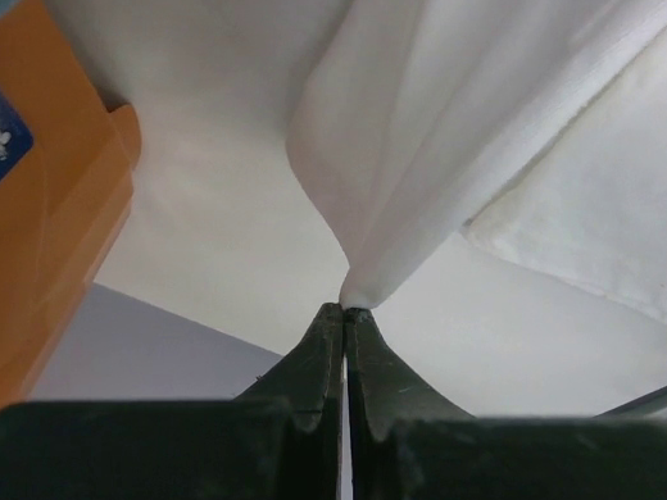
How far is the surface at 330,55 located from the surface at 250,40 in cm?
3.0 cm

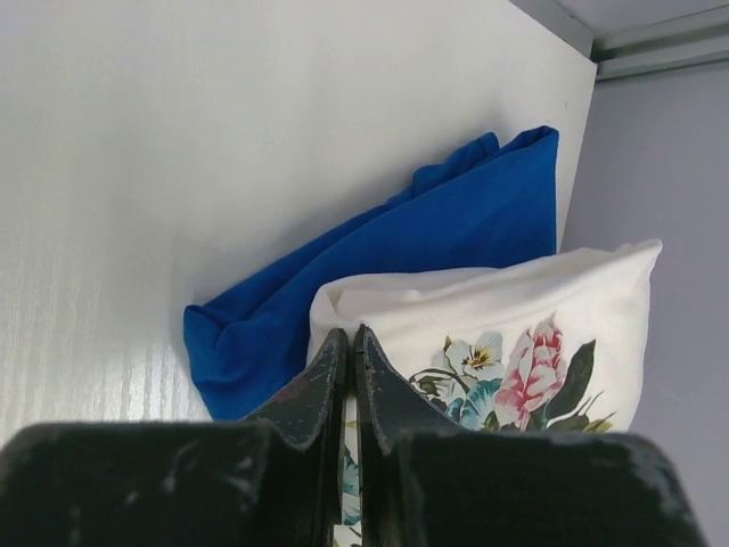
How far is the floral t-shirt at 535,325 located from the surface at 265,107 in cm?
15.6 cm

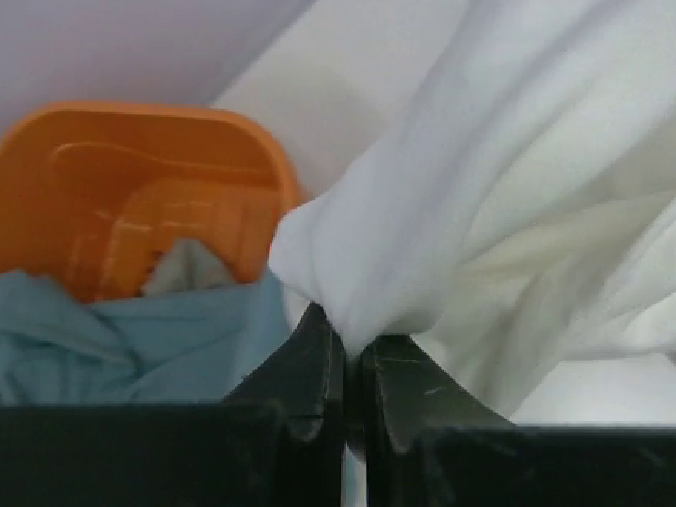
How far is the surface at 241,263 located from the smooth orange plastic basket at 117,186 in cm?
14.5 cm

